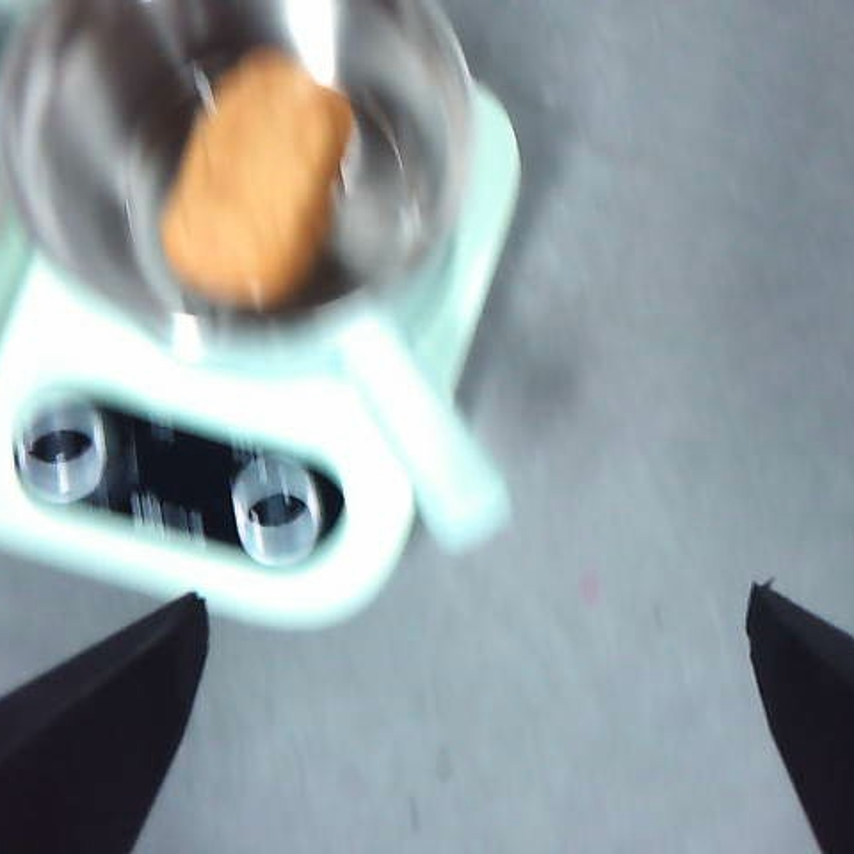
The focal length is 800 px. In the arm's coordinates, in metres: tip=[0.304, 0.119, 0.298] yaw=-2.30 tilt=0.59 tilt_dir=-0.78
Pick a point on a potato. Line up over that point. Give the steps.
Potato: pixel (258, 173)
Where the gripper would land: (452, 605)
Gap right in the picture ≈ -0.069 m
Gap up in the picture ≈ 0.139 m
Picture right, in the arm's axes = (cos(yaw), sin(yaw)) = (cos(-2.30), sin(-2.30)) = (-0.666, -0.746)
Picture up, in the arm's axes = (-sin(yaw), cos(yaw)) = (0.746, -0.666)
Move = gap right * picture right + gap up * picture up = -0.069 * (-0.666, -0.746) + 0.139 * (0.746, -0.666) = (0.150, -0.041) m
Goal = tip + move = (0.304, 0.119) + (0.150, -0.041) = (0.454, 0.078) m
Distance to move = sqrt(0.150^2 + (-0.041)^2) = 0.156 m
Lined up to begin with (within 0.02 m)? 0.156 >= 0.02, so no
